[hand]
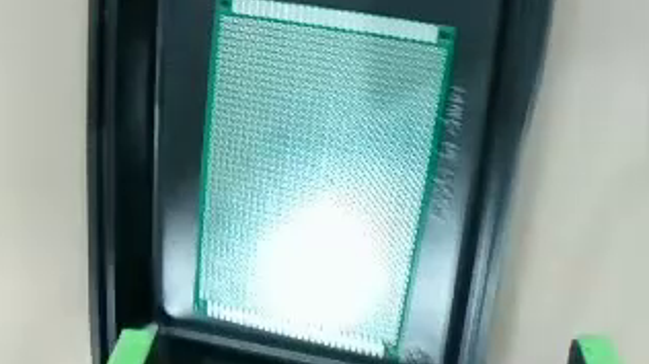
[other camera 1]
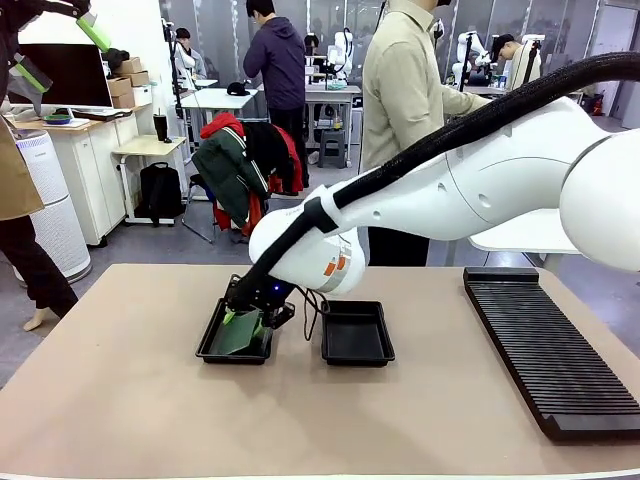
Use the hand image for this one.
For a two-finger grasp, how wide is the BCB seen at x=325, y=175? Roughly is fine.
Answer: approximately 8 cm
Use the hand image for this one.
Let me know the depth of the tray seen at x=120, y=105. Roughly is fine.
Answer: approximately 23 cm
